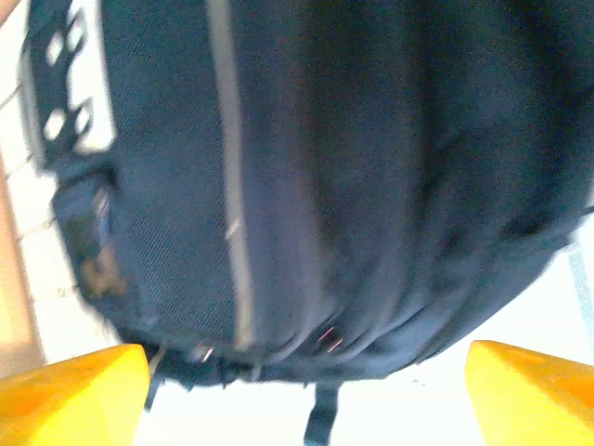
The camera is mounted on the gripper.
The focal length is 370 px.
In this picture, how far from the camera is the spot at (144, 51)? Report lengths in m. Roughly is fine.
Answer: It's about 0.21m away.
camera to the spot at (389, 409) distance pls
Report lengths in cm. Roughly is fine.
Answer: Estimated at 26cm.
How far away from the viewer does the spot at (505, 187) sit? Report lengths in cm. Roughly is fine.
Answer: The depth is 17cm.
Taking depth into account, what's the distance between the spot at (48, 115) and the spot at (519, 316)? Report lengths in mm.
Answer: ~372mm
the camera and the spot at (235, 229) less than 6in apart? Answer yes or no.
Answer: no
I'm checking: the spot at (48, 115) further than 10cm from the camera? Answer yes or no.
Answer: yes
